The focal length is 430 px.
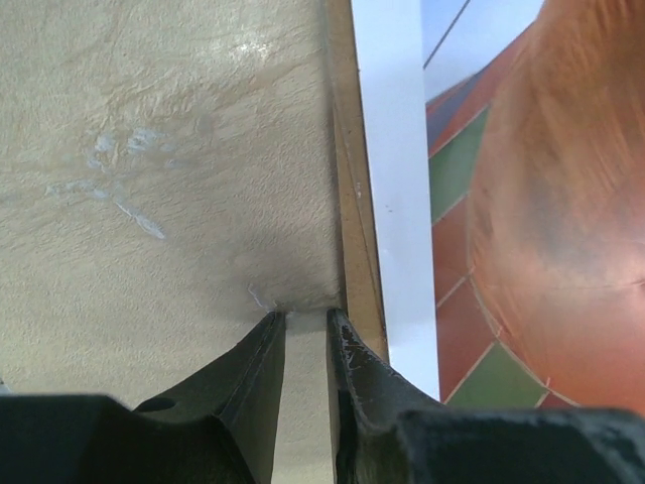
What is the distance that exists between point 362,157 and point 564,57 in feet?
0.191

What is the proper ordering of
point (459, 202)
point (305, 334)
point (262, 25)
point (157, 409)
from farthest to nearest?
point (305, 334) → point (459, 202) → point (262, 25) → point (157, 409)

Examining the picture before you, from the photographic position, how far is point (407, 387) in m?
0.082

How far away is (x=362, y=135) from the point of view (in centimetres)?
12.0

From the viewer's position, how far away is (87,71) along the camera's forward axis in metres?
0.112

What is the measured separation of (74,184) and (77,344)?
6.1cm

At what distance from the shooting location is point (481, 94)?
0.115 meters

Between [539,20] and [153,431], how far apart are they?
0.121 metres

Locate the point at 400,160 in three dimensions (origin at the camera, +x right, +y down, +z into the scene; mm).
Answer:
(22, -23, 123)

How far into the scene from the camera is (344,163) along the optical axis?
0.124 m

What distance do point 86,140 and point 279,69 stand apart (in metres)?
0.057

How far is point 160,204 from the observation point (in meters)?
0.129

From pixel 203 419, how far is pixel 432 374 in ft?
0.387

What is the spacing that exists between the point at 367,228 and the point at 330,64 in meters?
0.048

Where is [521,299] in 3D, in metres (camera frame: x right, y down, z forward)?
(0.066, 0.019, 0.142)

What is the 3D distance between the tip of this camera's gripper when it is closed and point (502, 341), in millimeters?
69

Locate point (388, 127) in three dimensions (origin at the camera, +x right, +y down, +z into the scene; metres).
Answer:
(0.018, -0.031, 0.119)

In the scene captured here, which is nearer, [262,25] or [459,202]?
[262,25]

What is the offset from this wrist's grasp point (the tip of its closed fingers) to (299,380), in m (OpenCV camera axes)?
(-0.003, 0.025, 0.013)

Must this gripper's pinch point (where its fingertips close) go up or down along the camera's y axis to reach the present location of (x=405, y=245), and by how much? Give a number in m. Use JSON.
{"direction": "up", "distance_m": 0.025}

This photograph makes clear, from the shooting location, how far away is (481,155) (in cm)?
12.2

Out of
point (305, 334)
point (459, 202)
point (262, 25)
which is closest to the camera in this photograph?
point (262, 25)

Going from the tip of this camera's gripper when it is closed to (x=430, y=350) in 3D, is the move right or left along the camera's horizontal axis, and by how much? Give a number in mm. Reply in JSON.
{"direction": "right", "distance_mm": 44}

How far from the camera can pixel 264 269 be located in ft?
0.458

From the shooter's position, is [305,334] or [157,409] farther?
[305,334]

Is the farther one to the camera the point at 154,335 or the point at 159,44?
the point at 154,335

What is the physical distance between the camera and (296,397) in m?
0.166
